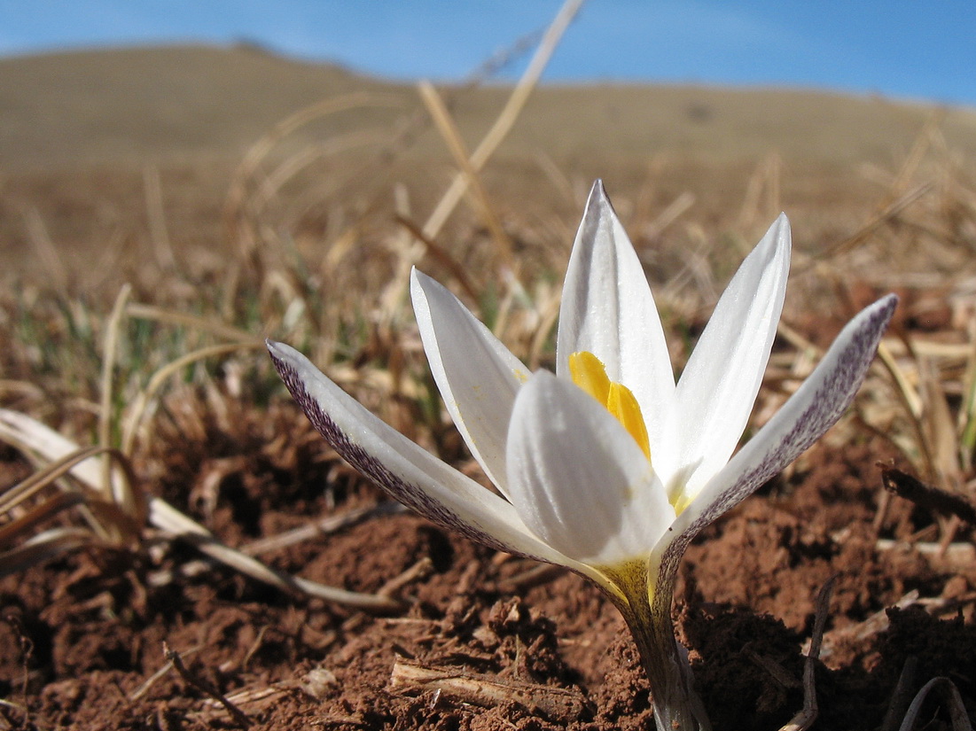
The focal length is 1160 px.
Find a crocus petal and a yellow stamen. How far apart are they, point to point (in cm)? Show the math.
Crocus petal: pixel (405, 462), depth ≈ 10.2 cm
Yellow stamen: pixel (610, 396), depth ≈ 11.5 cm
Offset across the image ≈ 1.9 cm
Depth offset = 11.5 - 10.2 = 1.3 cm
Distance = √(offset across the image² + depth offset²) = √(1.9² + 1.3²) = 2.3 cm
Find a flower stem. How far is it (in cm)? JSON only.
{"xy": [669, 682], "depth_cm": 11.5}
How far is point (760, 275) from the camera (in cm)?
11.8
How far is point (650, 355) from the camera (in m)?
0.13
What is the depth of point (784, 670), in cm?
12.3
